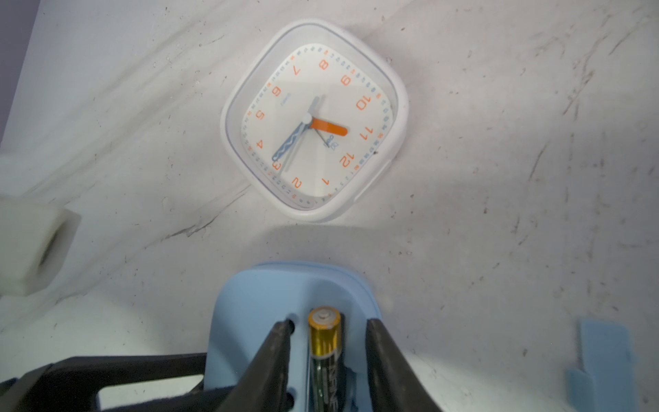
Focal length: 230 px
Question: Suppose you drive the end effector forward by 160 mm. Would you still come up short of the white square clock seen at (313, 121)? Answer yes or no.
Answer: no

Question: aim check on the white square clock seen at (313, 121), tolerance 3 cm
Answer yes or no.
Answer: no

